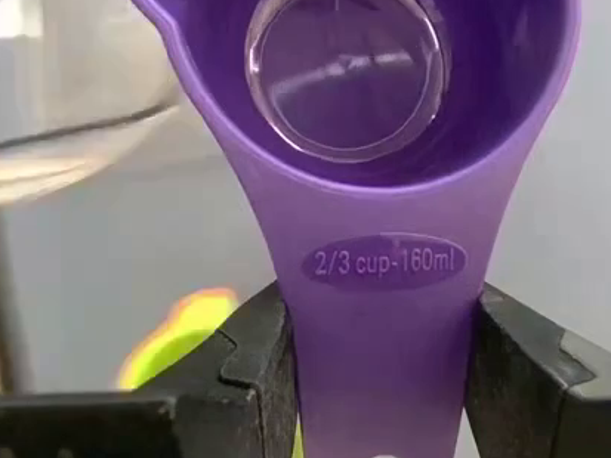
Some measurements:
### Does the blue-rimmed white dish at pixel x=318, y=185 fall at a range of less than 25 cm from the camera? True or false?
not in the image

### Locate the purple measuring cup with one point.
x=367, y=127

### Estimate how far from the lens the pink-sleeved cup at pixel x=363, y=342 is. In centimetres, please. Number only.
can't see any pink-sleeved cup

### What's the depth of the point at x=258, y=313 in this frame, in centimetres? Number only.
8.4

